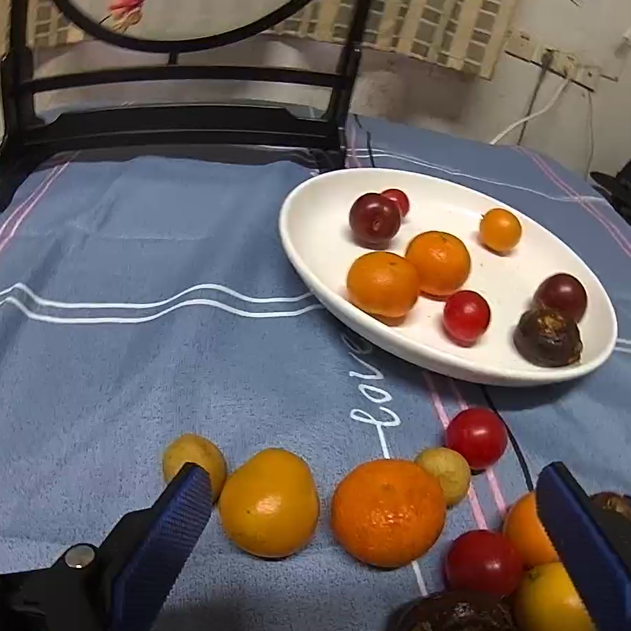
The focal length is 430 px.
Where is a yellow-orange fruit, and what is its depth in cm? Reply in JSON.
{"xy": [268, 504], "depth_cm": 13.7}
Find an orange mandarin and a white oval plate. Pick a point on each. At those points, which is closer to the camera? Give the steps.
Orange mandarin: pixel (388, 512), depth: about 14.4 cm
White oval plate: pixel (324, 257), depth: about 28.6 cm
Compare the depths: 14.4 < 28.6
Answer: orange mandarin
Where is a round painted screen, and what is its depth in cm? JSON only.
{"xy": [171, 70], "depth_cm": 30.0}
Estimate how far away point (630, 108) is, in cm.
105.6
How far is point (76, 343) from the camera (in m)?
0.19
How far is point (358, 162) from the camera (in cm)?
46.5
